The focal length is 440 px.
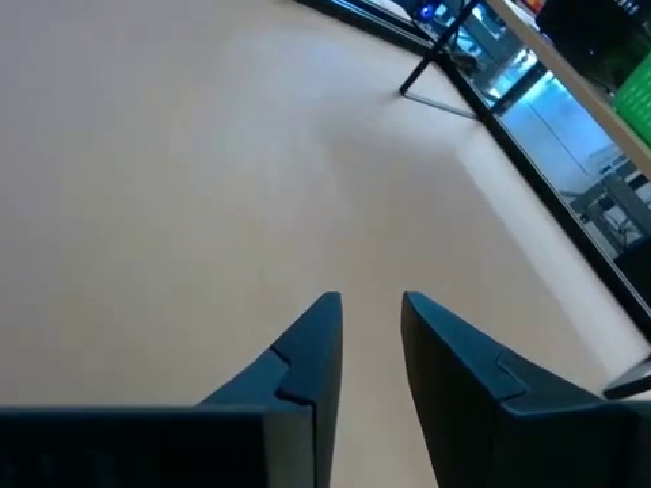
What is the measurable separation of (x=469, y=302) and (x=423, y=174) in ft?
0.49

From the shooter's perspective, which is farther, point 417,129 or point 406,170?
point 417,129

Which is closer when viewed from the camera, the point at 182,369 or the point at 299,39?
the point at 182,369

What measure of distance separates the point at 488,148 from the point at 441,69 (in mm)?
190

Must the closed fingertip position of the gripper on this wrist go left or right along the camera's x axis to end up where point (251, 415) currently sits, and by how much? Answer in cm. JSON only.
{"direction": "left", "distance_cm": 2.1}

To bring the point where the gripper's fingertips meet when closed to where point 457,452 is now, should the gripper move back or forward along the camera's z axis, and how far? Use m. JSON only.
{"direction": "back", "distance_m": 0.035}

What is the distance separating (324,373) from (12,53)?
0.27 meters

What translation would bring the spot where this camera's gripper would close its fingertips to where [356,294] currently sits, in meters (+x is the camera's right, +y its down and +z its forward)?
(0.005, 0.013, 0.169)

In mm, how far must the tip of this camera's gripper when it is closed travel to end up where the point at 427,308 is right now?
16

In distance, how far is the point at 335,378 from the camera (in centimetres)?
8.0

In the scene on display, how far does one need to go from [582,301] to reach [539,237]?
8.7 centimetres

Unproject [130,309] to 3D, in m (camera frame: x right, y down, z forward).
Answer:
(-0.084, 0.028, 0.193)

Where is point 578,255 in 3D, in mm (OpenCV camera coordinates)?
(325, 15, 553)

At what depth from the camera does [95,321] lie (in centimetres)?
18.2

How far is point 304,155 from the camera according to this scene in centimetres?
34.1

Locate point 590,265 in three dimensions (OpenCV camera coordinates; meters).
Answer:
(0.345, 0.027, 0.560)

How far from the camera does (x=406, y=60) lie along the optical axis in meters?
0.64

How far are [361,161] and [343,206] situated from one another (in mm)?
73

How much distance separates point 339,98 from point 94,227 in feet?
0.96

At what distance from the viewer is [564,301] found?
0.45 meters

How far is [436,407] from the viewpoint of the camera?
0.08 meters

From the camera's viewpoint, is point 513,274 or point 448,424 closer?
point 448,424

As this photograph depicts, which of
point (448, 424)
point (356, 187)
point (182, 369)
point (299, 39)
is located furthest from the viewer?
point (299, 39)

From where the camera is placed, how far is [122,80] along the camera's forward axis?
0.913 ft

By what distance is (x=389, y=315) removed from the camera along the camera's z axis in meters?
0.28

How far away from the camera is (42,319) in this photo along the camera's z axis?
17.2cm

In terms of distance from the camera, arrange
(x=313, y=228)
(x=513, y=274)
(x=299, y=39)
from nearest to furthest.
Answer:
(x=313, y=228)
(x=513, y=274)
(x=299, y=39)
